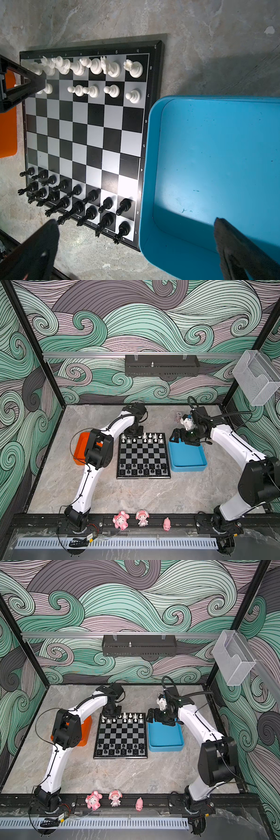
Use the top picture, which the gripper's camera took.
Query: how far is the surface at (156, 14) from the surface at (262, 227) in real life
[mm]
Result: 275mm
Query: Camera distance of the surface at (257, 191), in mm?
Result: 186mm
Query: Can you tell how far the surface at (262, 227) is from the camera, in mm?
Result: 189mm
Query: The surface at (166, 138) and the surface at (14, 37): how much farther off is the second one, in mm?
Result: 97mm
